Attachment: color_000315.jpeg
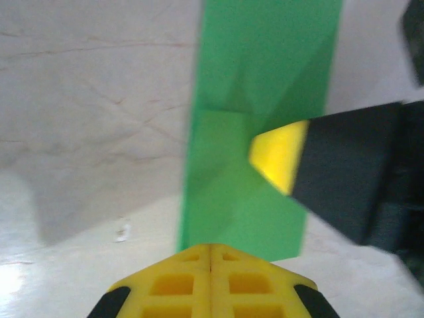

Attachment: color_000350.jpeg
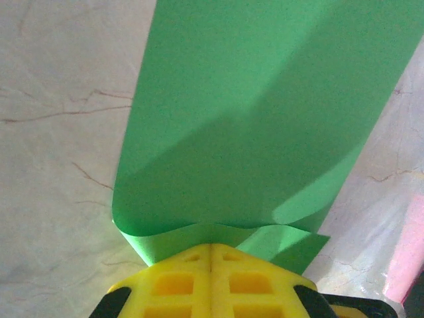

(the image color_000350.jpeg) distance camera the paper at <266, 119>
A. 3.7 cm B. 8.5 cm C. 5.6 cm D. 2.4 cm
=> B.
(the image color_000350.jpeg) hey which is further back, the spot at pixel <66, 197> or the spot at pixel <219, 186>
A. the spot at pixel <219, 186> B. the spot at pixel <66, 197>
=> A.
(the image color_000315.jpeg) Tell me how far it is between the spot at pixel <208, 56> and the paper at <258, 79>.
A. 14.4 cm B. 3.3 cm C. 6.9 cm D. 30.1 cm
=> B.
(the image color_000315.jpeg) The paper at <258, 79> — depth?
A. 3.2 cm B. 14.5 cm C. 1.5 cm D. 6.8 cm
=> B.
